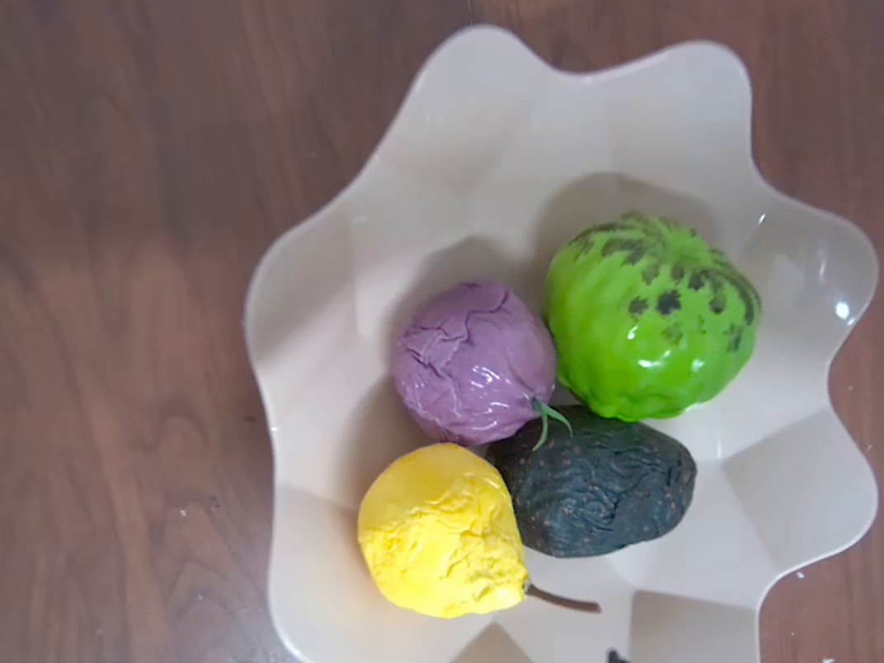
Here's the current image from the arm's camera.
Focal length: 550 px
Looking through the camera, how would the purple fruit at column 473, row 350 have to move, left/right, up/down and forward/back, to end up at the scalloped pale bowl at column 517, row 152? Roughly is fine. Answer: right 2 centimeters, up 8 centimeters, forward 4 centimeters
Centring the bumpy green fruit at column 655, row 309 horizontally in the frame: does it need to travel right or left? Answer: left
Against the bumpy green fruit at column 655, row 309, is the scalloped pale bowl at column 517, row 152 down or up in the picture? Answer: up
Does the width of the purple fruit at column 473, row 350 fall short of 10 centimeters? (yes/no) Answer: yes
